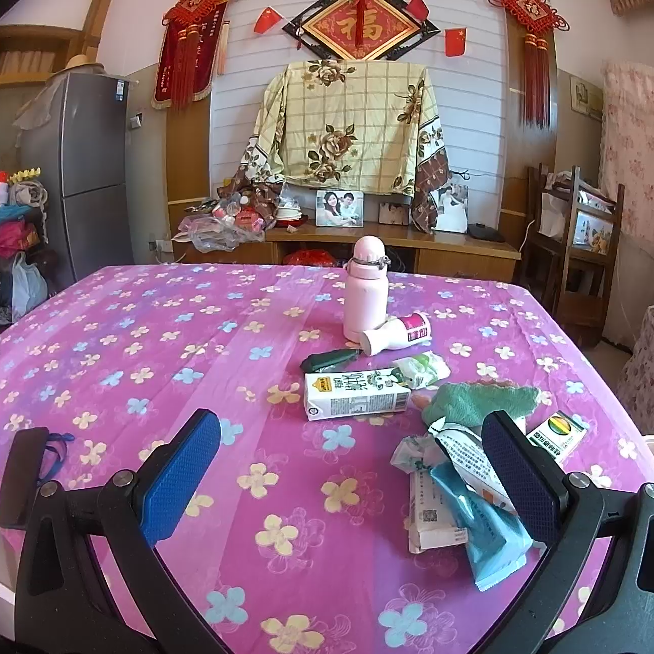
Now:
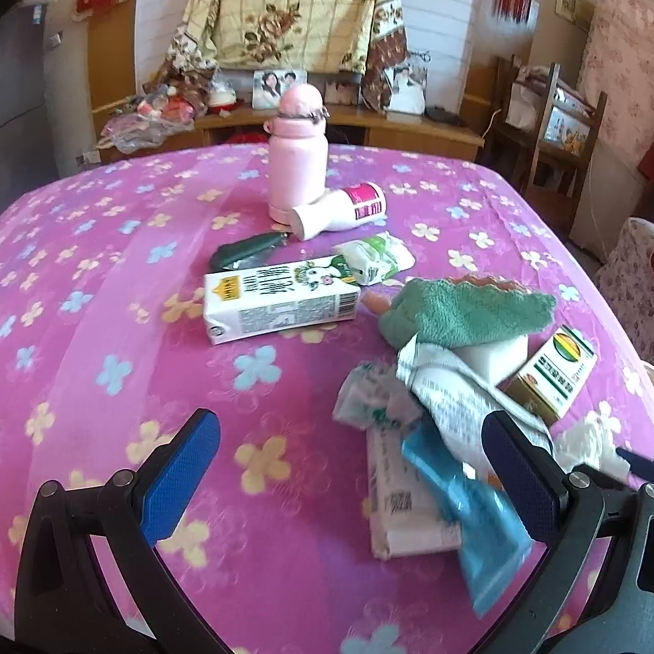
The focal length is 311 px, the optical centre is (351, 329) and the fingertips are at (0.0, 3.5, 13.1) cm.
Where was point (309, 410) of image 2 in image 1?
[373, 465]
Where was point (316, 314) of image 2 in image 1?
[380, 406]
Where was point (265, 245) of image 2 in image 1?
[343, 358]
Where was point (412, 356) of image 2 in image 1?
[440, 427]
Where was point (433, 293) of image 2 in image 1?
[456, 392]
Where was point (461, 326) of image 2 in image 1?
[474, 412]
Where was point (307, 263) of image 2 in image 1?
[375, 372]
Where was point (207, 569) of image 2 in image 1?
[291, 557]
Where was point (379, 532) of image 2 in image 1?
[414, 536]
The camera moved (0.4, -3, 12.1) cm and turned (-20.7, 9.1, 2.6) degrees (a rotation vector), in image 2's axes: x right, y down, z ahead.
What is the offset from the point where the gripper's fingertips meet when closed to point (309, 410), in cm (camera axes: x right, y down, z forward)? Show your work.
In image 1: (373, 465)
Lens distortion: too large to triangulate
Depth by eye ≈ 20.5 cm
Right of the camera ≈ -2.9 cm
Down from the camera ≈ 5.5 cm
Offset = (right, down, depth) − fingertips = (-2.9, 5.5, 20.5) − (0.0, 3.5, 13.1) = (-2.9, 2.0, 7.4) cm
Between the fingers? no
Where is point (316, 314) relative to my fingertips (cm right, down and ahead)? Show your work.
In image 1: (380, 406)
Lens distortion: too large to triangulate
Depth by eye ≈ 23.9 cm
Right of the camera = (x − centre x) × depth ÷ focal length = (316 − 351) × 23.9 ÷ 311 = -2.7 cm
Down from the camera = (y − centre y) × depth ÷ focal length = (314 − 329) × 23.9 ÷ 311 = -1.2 cm
Offset = (right, down, depth) − fingertips = (-2.7, -1.2, 23.9) − (0.0, 3.5, 13.1) = (-2.7, -4.7, 10.8) cm
Between the fingers? no
